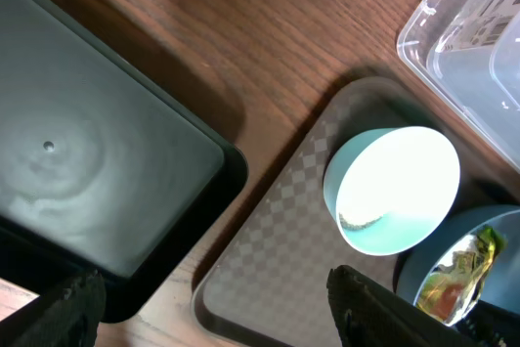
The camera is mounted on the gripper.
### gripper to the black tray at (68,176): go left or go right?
Left.

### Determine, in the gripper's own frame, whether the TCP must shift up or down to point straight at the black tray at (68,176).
Down.

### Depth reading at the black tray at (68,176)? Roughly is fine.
Approx. 26 centimeters.

